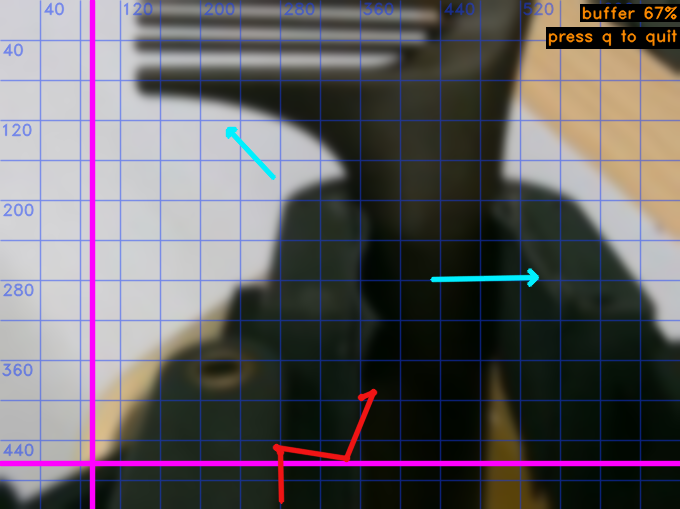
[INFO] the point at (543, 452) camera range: 8 centimetres.
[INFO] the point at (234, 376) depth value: 7 centimetres.
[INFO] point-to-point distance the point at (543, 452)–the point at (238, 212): 19 centimetres.
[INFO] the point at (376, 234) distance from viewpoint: 9 centimetres.
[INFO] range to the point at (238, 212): 26 centimetres.
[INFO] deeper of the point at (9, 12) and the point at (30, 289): The point at (9, 12).
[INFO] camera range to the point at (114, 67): 29 centimetres.
